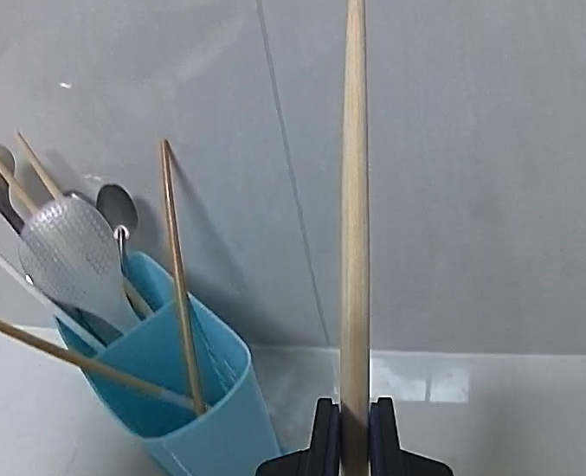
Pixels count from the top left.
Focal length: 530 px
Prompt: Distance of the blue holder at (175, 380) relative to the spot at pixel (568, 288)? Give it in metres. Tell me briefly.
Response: My estimate is 0.277m.

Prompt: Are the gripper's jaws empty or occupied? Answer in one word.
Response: Occupied

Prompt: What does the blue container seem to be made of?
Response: It seems to be made of plastic.

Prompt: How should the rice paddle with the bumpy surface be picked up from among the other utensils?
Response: Grip it gently and lift straight up.

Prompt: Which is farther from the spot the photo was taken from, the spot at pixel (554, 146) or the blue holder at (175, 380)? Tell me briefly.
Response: I'd go with the blue holder at (175, 380).

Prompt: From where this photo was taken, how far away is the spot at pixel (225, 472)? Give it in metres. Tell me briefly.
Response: Depth: 0.285m.

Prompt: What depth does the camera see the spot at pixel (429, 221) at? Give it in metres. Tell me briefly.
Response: Maybe 0.330m.

